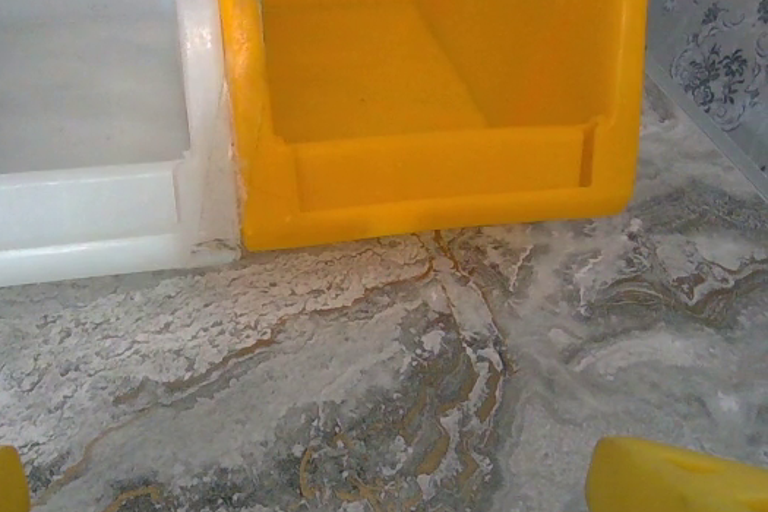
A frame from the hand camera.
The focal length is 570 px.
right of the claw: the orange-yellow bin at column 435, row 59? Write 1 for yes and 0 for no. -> 1
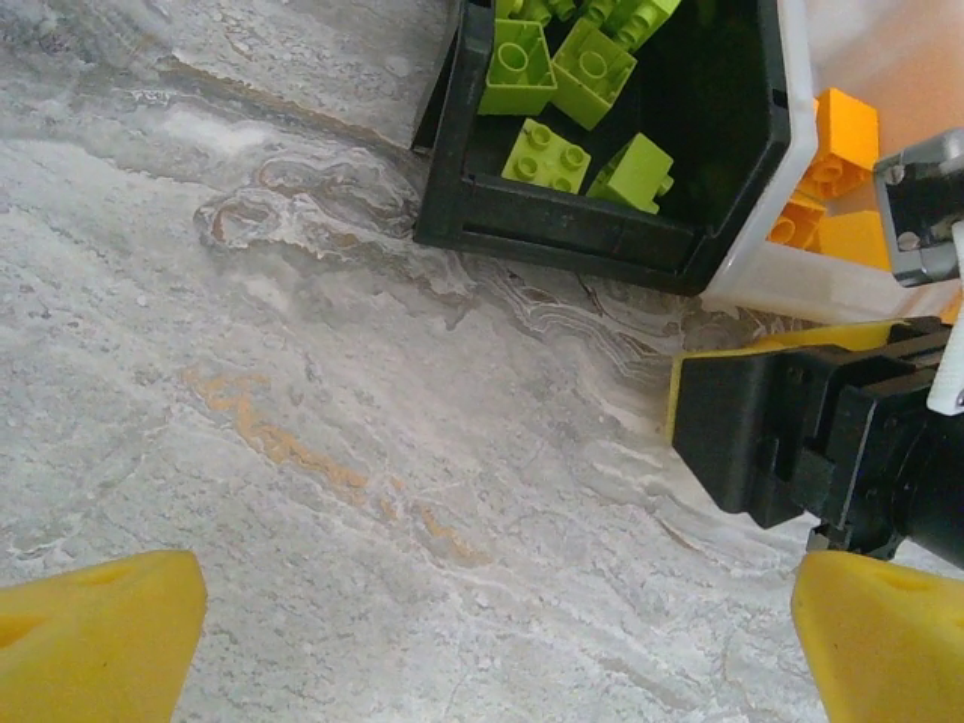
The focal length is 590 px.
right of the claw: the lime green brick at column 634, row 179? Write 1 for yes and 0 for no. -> 1
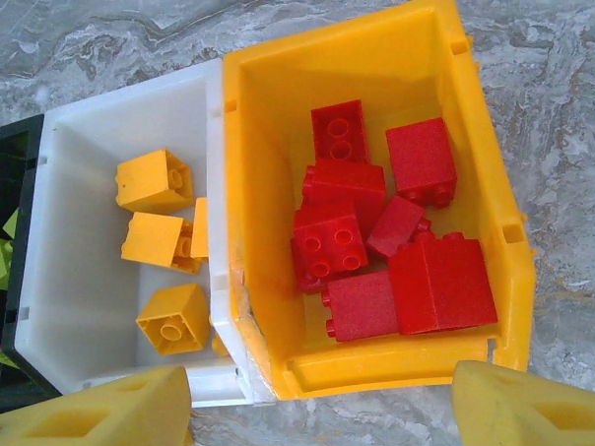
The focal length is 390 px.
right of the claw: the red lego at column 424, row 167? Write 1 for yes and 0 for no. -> 1
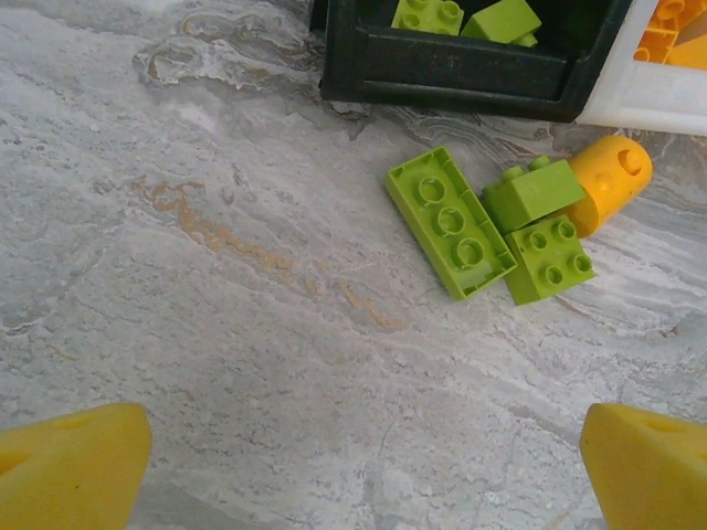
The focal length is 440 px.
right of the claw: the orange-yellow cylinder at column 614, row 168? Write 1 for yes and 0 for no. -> 1
